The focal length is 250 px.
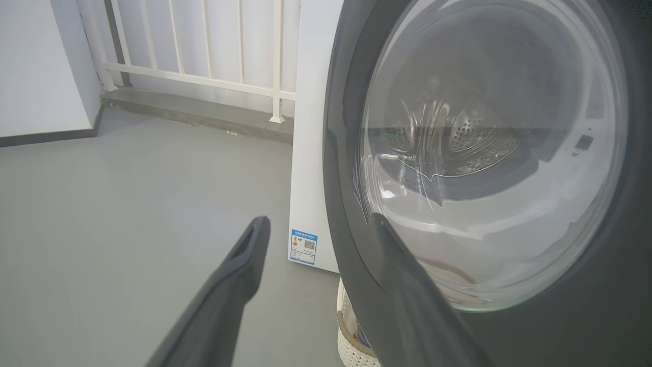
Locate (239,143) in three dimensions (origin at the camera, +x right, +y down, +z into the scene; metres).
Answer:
(-0.398, -0.170, 1.214)

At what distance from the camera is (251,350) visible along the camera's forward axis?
48.8 centimetres

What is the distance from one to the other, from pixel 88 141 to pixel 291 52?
0.98 meters

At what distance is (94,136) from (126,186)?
51.9cm

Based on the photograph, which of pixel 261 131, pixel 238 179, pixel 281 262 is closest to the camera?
pixel 281 262

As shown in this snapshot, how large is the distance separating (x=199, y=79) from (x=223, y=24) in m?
0.29

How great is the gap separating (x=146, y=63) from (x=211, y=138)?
1.678 ft

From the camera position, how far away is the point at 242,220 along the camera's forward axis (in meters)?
0.78

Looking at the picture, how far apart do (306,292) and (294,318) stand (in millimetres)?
68

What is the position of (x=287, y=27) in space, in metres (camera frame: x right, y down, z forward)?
(-0.150, -0.637, 1.058)

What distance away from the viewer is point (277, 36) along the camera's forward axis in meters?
1.07

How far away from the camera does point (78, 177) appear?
0.88 m

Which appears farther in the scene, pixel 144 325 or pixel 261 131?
pixel 261 131

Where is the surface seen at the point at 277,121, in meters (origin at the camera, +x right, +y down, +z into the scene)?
(-0.225, -0.291, 1.277)

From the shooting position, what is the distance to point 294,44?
3.549 ft

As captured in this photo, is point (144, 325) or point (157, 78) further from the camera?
point (157, 78)

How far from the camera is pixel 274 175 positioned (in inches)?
40.38

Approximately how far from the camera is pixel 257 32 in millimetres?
1097

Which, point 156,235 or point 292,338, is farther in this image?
point 156,235

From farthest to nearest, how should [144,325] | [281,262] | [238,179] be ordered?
[238,179]
[281,262]
[144,325]

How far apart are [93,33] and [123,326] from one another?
1.38 meters

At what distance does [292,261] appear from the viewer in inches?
26.62

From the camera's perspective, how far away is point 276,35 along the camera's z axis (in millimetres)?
1073
